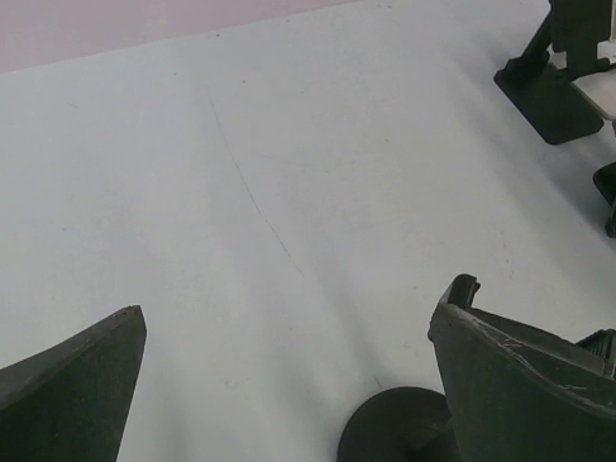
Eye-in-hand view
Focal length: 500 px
Work out how far the spot at <334, 25> is from the camera's viewpoint.
0.622 m

Say the depth of the spot at <485, 96>.
0.561 m

What's the spatial distance between the spot at <495, 352> and the spot at <448, 267>?
0.339 m

is the spot at <481, 272> nearer to camera compared to the spot at <495, 352>
Answer yes or no.
No

How far apart are the spot at <485, 96> and the spot at <481, 272> in real space, point to point?
0.228 m

The spot at <448, 267> or the spot at <32, 451>: which one is farther away from the camera?
The spot at <448, 267>

